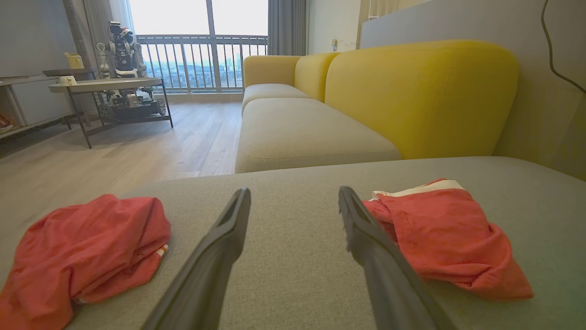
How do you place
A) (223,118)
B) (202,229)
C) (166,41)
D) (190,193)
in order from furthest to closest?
(166,41) → (223,118) → (190,193) → (202,229)

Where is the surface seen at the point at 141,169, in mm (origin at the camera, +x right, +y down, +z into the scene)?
(-900, 65, 1333)

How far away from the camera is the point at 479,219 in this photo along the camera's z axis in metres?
0.263

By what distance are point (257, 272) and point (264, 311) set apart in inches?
1.75

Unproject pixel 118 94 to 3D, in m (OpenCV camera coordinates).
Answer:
(-1.781, -0.668, 2.268)

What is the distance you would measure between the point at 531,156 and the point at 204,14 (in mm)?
3651

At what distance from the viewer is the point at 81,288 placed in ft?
0.660

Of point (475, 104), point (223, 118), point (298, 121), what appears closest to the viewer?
point (475, 104)

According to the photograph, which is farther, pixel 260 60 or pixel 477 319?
pixel 260 60

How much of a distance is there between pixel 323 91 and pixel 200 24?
8.126 ft

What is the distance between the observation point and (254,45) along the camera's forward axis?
10.693 ft

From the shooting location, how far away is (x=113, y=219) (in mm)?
260

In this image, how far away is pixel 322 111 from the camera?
3.846 feet

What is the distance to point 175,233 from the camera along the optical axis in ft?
1.026

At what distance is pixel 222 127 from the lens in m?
2.112

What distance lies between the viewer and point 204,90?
11.174ft

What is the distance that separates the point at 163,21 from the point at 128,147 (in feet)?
7.561

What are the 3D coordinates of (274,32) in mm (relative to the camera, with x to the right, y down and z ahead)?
(-218, -1743, 3076)

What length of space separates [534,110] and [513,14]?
312 millimetres

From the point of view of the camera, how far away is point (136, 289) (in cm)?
23.5

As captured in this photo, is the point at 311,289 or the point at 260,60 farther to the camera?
the point at 260,60

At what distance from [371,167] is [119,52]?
2.677 metres
